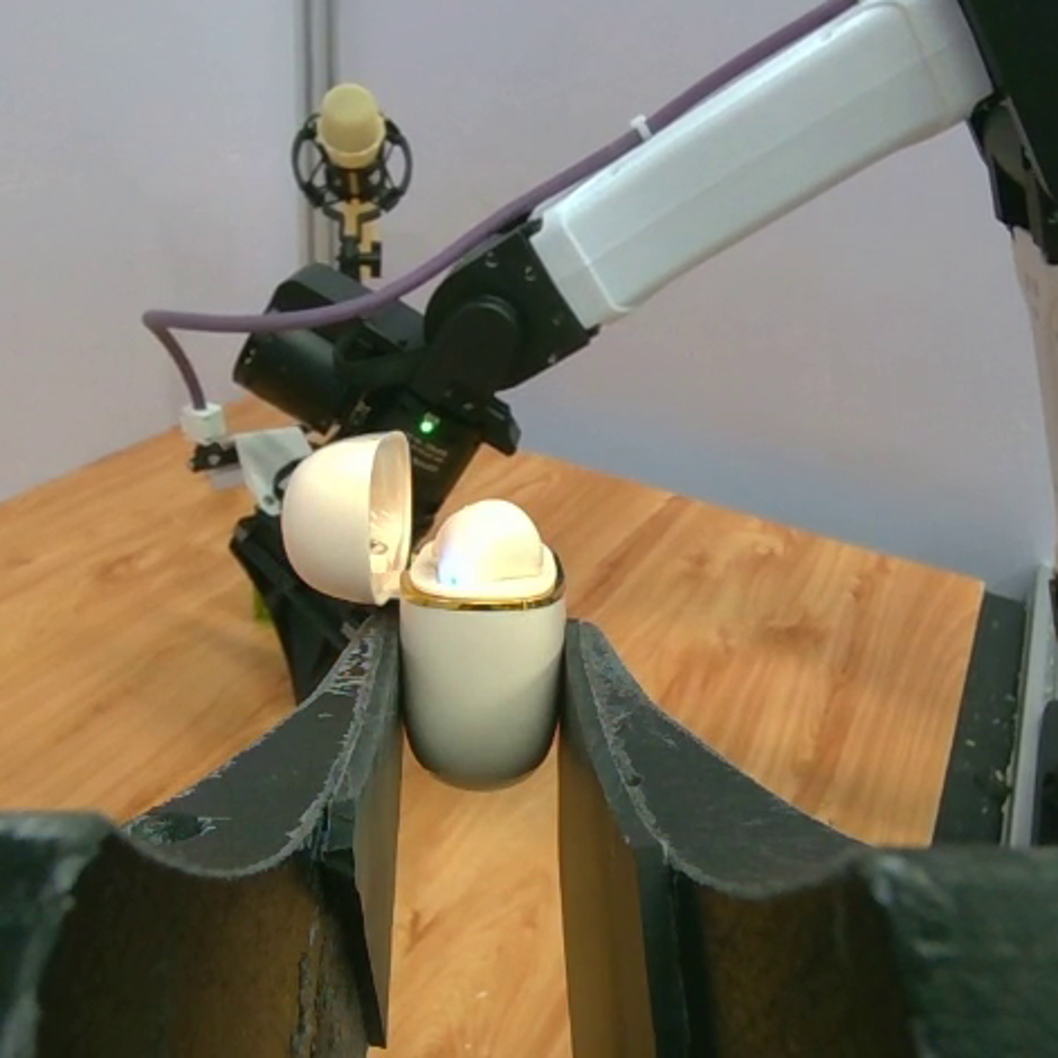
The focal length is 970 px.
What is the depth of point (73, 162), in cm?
74.3
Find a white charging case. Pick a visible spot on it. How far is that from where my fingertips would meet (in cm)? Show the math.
Where the fingertips would meet: pixel (486, 642), depth: about 14.9 cm
White charging case: pixel (481, 603), depth: about 12.2 cm
Forward = object depth - fingertip depth = 12.2 - 14.9 = -2.7 cm
Right of the fingertips: about 0.0 cm
Down from the fingertips: about -0.8 cm
Straight-line distance = sqrt(forward^2 + right^2 + down^2) = sqrt((-2.7)^2 + 0.0^2 + (-0.8)^2) = 2.8 cm
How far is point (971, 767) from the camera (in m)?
0.579
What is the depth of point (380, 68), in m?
0.905
